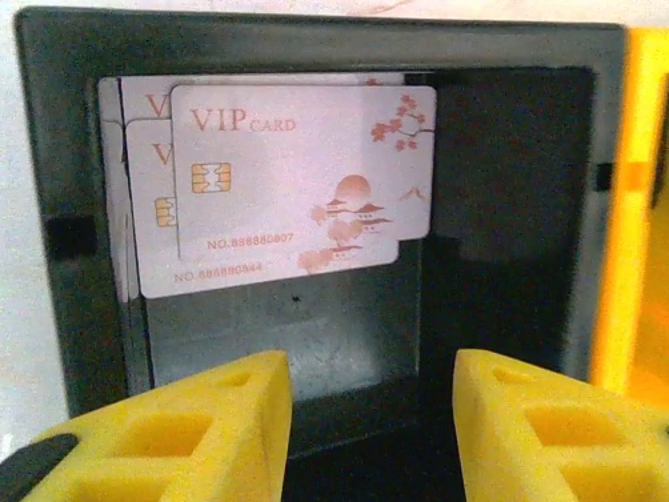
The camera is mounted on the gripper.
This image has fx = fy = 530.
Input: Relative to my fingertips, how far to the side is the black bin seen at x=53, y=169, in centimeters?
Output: left 4.9
